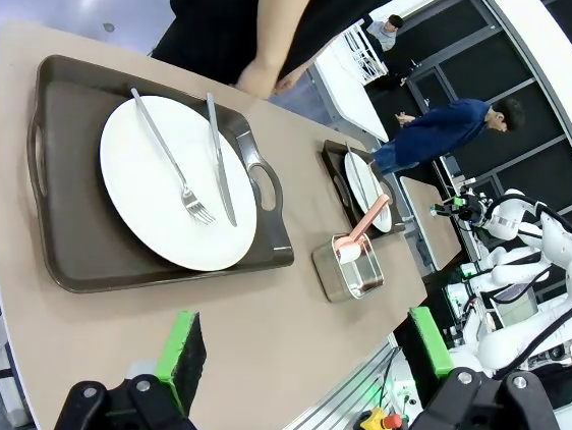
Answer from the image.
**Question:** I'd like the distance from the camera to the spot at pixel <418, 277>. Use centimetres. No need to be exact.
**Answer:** 118

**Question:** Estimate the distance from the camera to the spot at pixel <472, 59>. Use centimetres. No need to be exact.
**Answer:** 388

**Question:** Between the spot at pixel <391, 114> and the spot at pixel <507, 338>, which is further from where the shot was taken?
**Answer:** spot at pixel <391, 114>

